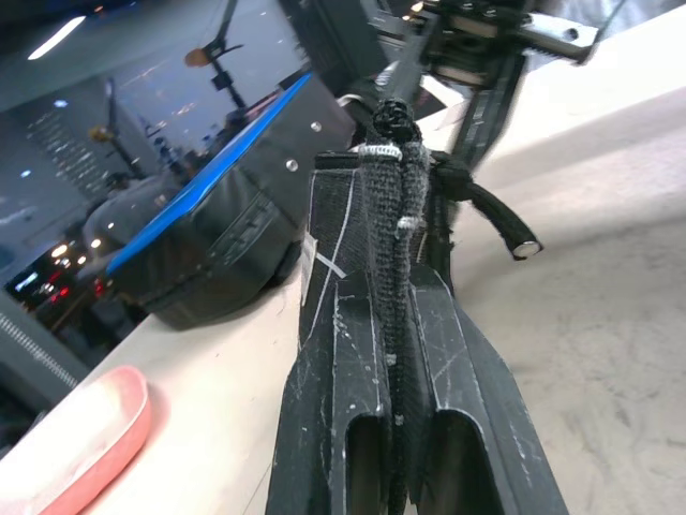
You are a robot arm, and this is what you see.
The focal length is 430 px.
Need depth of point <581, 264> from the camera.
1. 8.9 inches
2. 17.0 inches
1
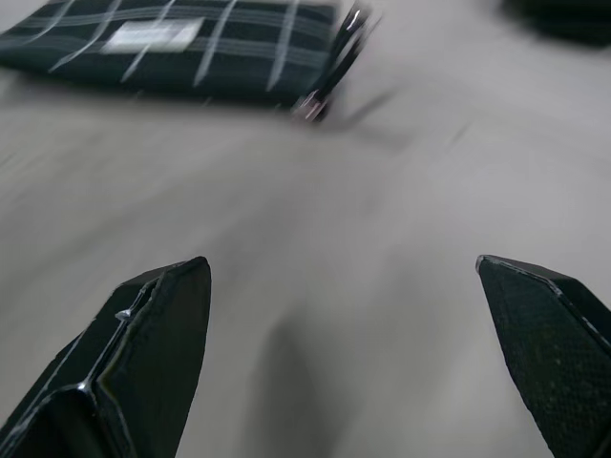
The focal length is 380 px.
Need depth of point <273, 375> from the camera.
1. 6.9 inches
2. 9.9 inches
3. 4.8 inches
3
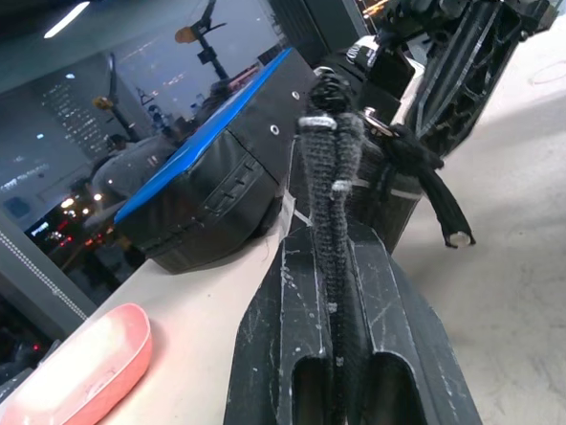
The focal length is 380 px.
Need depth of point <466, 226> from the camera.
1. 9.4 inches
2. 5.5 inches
2
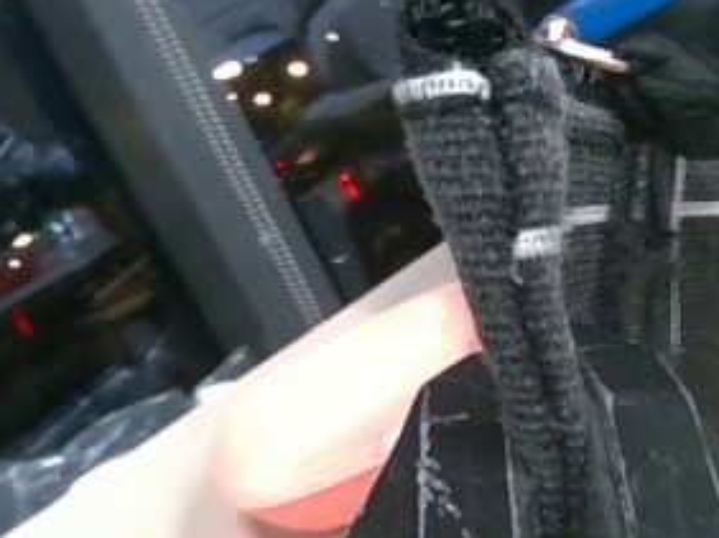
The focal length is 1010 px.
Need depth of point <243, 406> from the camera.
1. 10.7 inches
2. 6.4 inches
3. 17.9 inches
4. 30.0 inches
3
